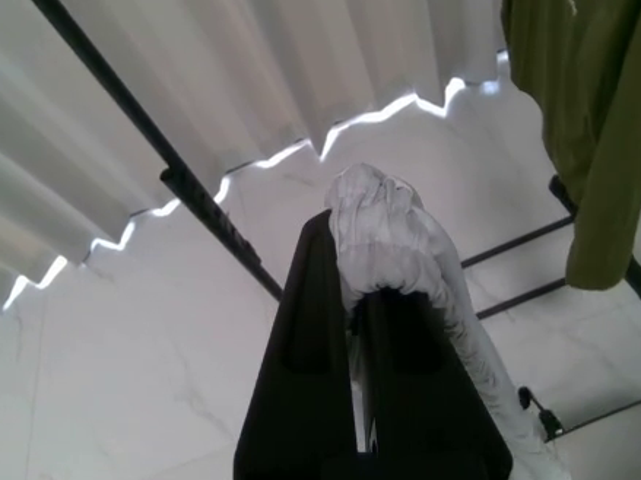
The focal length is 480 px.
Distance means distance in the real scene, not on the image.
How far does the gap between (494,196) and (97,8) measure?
113.2cm

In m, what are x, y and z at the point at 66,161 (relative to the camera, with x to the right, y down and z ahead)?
(-0.780, -0.242, 1.420)

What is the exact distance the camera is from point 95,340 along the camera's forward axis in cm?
150.8

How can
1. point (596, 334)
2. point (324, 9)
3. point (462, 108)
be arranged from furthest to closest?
1. point (462, 108)
2. point (324, 9)
3. point (596, 334)

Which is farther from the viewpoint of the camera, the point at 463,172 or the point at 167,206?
the point at 167,206

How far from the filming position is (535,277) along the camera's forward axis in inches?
46.32

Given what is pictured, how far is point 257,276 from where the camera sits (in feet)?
2.869

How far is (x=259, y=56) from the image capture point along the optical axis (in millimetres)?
1328

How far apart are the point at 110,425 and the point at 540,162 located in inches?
56.08

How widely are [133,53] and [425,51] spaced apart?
82.6 cm

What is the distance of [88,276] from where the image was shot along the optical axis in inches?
65.40

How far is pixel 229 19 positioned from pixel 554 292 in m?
1.056

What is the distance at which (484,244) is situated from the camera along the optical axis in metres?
1.266

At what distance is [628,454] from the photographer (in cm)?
72.2

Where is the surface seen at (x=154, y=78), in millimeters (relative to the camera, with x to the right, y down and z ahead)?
(-466, -455, 1307)

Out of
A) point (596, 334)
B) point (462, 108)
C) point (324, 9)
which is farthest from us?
point (462, 108)

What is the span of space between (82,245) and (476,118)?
55.40 inches

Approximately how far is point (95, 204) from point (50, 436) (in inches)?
28.81

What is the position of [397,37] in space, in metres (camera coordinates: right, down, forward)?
(0.226, -0.593, 1.389)

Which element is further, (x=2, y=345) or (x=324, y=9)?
(x=2, y=345)

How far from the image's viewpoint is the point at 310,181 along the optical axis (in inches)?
61.38

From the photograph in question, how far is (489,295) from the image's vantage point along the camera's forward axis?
1191 millimetres

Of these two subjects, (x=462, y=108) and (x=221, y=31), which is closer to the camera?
(x=221, y=31)
